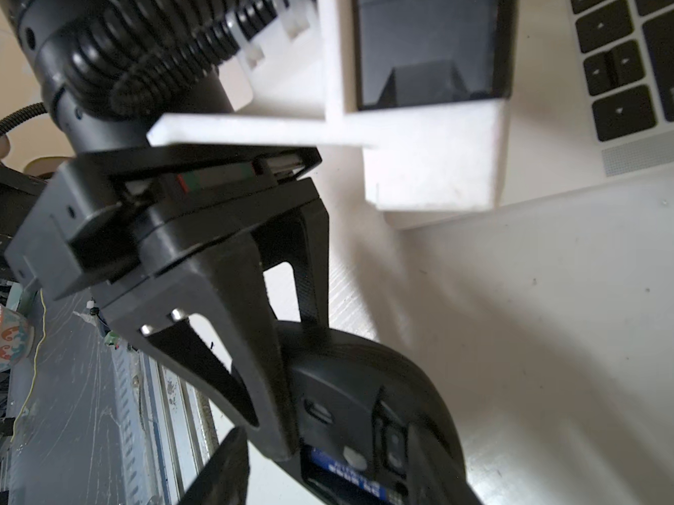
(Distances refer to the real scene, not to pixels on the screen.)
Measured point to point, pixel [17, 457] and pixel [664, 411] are 80.0 cm apart.
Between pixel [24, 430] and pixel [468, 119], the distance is 78.4 cm.
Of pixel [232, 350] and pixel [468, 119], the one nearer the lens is pixel [468, 119].
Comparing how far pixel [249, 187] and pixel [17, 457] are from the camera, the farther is pixel [17, 457].
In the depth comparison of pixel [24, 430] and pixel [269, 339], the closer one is pixel [269, 339].
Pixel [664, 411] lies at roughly 11.0 cm from the camera.
